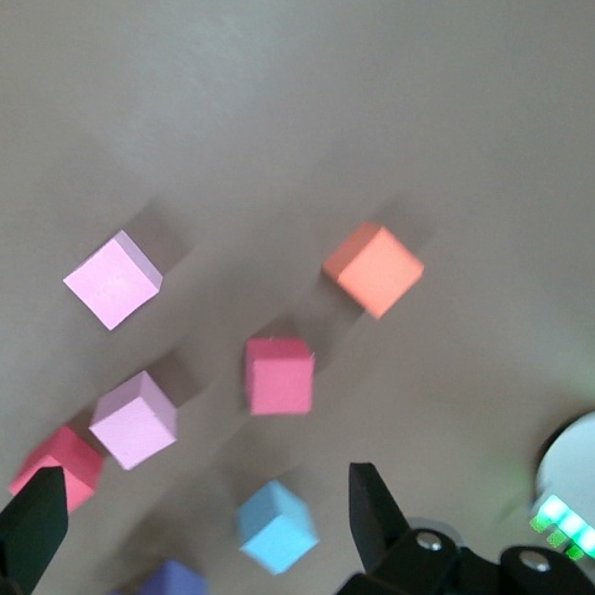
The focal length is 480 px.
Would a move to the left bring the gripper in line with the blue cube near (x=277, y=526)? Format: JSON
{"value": false}
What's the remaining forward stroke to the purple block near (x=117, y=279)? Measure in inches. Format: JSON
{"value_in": 10.7}
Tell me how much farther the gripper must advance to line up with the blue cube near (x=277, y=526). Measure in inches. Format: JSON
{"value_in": 12.9}
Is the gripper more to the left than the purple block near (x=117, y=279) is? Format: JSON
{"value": false}
